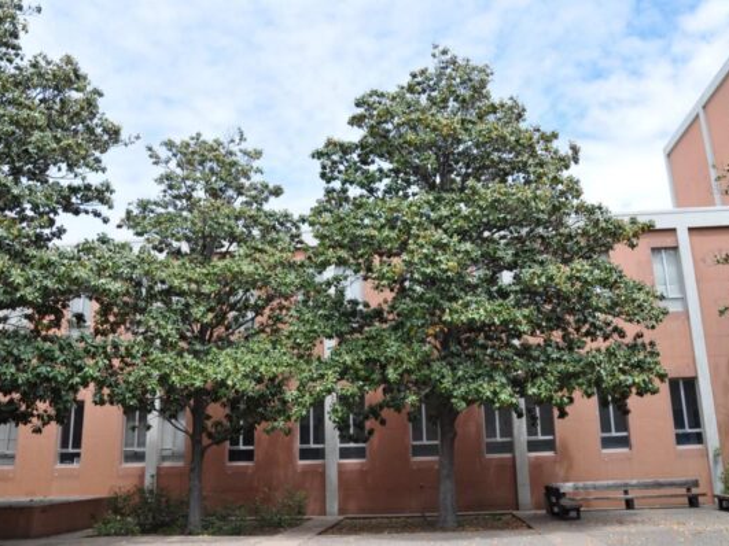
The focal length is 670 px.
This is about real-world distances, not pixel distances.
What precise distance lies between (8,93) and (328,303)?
23.1 feet

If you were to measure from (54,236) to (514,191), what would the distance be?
8.68m

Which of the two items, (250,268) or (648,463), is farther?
(648,463)

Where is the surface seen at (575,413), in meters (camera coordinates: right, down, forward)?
(5.55, 3.69, 17.39)

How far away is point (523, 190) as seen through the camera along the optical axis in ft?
41.6

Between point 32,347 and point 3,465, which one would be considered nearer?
point 32,347

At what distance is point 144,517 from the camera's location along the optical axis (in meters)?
15.7

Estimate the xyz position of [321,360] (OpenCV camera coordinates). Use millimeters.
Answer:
(-846, 1737, 13339)

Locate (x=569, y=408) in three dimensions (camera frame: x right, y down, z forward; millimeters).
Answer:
(5341, 3529, 17305)

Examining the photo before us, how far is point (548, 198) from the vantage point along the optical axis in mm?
12873

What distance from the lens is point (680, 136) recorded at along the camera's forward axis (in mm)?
27096

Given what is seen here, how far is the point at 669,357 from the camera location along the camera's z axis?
1753 cm

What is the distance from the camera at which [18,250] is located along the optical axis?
10953mm

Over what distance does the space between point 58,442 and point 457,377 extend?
12916 millimetres

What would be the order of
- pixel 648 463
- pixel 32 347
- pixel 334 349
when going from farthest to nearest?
pixel 648 463 > pixel 334 349 > pixel 32 347

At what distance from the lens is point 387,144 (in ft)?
47.3

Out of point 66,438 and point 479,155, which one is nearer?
point 479,155

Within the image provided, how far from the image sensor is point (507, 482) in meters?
17.3

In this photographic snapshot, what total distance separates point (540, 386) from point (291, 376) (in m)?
5.00

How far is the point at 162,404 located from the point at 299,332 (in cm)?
384

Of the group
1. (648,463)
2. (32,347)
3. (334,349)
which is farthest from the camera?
(648,463)

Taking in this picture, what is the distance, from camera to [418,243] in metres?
12.2

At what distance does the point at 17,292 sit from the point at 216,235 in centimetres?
498
